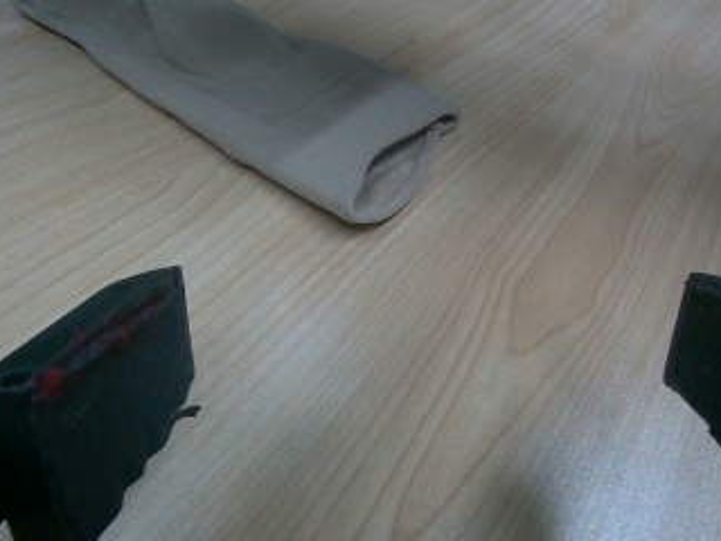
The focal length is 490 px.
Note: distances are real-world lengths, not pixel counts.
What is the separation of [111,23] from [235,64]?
75 mm

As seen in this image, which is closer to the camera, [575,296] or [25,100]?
[575,296]

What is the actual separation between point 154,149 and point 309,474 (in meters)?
0.138

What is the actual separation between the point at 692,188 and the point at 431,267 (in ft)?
0.391

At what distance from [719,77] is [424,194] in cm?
19.9

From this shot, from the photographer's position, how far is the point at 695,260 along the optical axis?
0.534 ft

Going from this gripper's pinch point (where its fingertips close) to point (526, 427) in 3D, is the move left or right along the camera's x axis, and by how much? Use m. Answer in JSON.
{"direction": "right", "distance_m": 0.027}

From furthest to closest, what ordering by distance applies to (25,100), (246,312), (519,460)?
(25,100)
(246,312)
(519,460)

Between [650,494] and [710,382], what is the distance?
50mm

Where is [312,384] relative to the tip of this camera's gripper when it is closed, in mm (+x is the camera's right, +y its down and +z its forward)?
(-27, 22, 15)

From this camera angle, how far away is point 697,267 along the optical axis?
0.161 metres

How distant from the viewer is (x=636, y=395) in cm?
12.8

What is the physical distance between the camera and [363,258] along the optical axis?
158 millimetres

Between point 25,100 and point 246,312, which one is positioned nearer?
point 246,312

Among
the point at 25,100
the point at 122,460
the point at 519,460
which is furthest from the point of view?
the point at 25,100

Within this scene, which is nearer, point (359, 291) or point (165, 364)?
point (165, 364)

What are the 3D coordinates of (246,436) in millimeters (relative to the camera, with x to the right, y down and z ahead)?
(-27, 40, 119)

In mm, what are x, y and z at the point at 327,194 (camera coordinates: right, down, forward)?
(-11, -25, 166)

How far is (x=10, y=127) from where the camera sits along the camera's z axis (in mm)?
196

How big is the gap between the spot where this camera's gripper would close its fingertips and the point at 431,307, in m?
0.033

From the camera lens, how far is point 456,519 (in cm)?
10.7

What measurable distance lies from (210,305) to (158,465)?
0.046 m

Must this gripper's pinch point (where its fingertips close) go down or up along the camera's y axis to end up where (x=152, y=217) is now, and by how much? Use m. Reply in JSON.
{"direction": "up", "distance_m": 0.025}

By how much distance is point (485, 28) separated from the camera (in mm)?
278

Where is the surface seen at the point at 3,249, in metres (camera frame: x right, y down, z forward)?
(-0.110, -0.007, 0.155)

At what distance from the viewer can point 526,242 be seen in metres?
0.165

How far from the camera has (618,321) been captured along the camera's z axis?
0.144m
